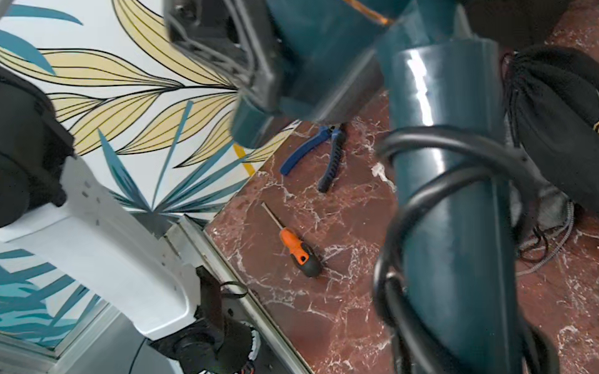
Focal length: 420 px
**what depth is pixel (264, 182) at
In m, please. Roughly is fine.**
~0.79 meters

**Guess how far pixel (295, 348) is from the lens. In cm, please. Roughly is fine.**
~57 centimeters

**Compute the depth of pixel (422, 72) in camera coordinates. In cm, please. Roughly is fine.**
~11 centimeters

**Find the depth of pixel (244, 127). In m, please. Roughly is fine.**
~0.21 meters

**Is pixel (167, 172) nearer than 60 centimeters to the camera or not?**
nope

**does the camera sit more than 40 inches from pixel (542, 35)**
nope

